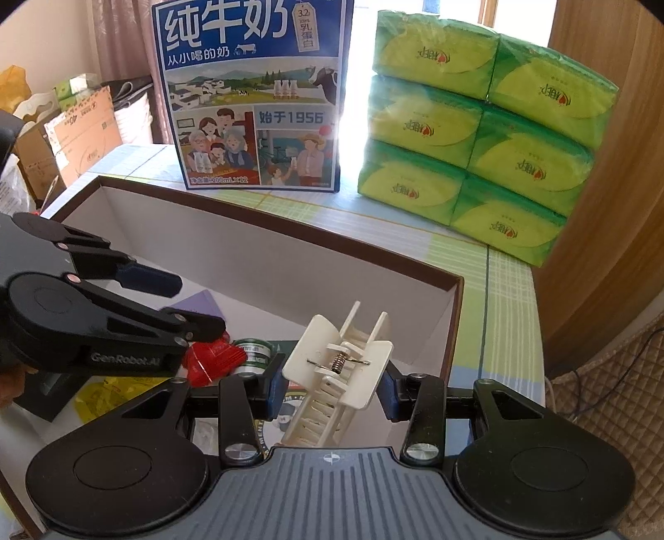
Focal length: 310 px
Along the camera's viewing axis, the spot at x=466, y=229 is 0.352 meters out.
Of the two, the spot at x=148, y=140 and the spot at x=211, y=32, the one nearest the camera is the spot at x=211, y=32.
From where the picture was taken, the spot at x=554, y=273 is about 0.480 meters away.
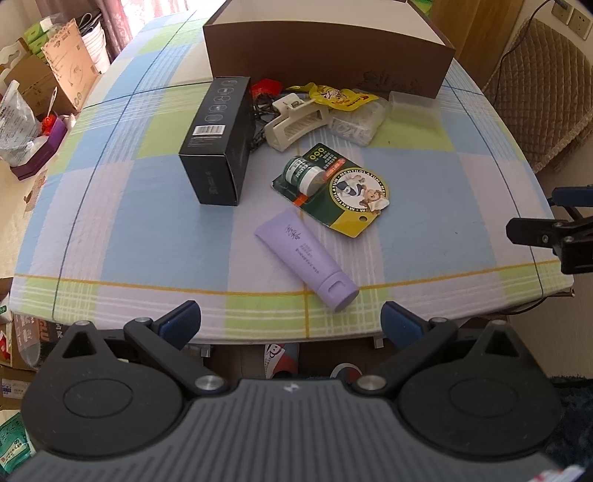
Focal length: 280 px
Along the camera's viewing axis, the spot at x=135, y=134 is 0.346 meters out.
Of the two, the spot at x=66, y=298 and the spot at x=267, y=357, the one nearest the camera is the spot at x=66, y=298.
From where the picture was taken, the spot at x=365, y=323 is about 0.230 meters away.
